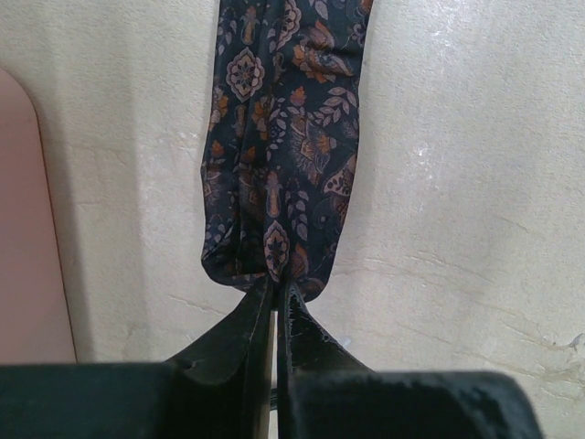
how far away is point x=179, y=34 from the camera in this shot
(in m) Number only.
0.163
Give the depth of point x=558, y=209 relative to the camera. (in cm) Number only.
19.5
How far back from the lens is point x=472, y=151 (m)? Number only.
0.183
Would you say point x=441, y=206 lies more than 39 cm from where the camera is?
no
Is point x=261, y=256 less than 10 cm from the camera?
no
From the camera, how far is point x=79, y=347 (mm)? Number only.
220
